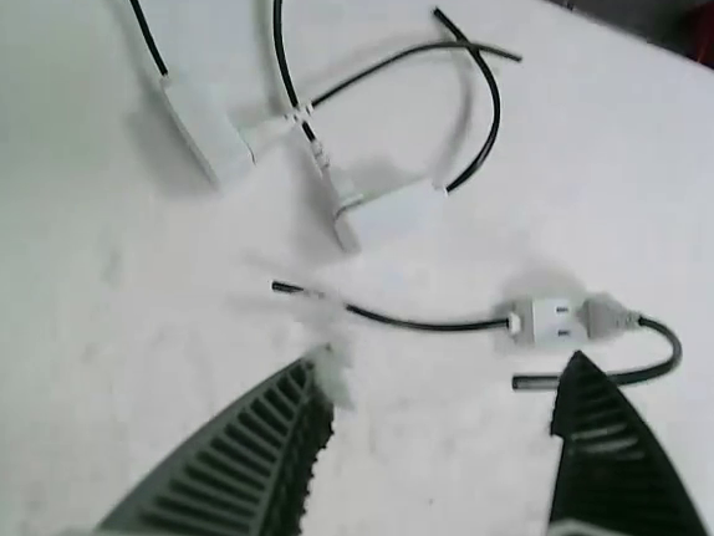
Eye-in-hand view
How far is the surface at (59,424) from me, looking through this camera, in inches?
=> 10.0 inches
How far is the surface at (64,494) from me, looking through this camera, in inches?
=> 9.9 inches
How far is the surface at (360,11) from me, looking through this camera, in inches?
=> 11.3 inches
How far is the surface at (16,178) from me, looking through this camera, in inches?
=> 9.9 inches
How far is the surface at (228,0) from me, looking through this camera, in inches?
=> 10.9 inches
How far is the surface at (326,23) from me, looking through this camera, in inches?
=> 11.1 inches
